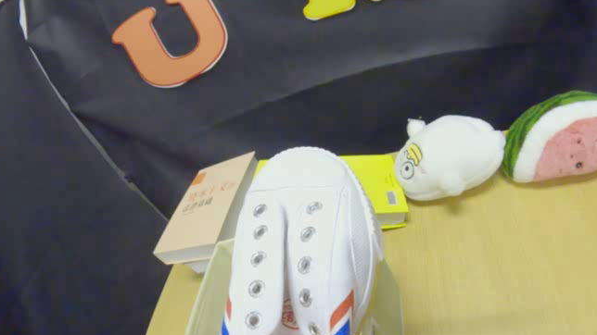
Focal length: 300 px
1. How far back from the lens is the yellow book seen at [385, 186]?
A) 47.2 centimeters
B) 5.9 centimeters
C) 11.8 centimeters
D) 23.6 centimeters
A) 47.2 centimeters
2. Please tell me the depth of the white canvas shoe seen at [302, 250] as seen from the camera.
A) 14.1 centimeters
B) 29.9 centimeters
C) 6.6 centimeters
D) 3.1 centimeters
A) 14.1 centimeters
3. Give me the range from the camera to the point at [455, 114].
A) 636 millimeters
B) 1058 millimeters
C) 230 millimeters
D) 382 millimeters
A) 636 millimeters
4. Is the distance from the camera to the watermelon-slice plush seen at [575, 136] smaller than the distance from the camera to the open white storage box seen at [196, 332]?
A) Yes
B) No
B) No
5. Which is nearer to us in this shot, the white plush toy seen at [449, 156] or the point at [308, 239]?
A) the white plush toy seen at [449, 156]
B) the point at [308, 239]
B) the point at [308, 239]
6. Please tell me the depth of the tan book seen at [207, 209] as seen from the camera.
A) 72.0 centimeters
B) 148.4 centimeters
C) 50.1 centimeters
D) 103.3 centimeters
C) 50.1 centimeters
